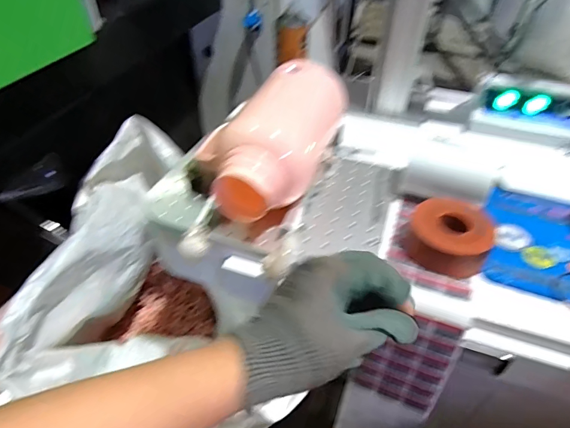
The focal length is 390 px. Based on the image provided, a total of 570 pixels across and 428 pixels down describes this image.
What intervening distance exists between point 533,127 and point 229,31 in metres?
0.970

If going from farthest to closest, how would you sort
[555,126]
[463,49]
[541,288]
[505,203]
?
[463,49]
[555,126]
[505,203]
[541,288]

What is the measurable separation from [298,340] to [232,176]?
226 mm

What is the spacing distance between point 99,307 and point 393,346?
588 millimetres

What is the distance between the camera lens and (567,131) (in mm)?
672

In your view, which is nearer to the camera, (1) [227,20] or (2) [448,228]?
(2) [448,228]

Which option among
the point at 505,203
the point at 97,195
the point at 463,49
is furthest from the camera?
the point at 463,49

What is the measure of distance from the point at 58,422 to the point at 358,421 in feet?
1.484

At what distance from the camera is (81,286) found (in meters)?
0.718

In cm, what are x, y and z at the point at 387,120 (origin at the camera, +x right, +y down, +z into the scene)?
(19.5, -17.8, 73.9)

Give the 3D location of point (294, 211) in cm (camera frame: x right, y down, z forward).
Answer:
(1.3, -0.3, 49.8)

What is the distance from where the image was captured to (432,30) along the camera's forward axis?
6.082 feet

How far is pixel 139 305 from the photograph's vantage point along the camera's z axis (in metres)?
1.028

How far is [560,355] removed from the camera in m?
0.417

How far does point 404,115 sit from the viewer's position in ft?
2.399

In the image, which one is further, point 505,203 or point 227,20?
point 227,20

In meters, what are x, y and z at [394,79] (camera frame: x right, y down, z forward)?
(0.196, -0.241, 0.698)

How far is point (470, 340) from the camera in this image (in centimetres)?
44.0

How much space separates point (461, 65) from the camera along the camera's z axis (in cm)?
187.4

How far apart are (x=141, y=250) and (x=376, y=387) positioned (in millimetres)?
581

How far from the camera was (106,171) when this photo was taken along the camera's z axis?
2.945 ft

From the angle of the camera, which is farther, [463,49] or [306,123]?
[463,49]

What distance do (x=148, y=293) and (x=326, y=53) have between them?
1520 millimetres
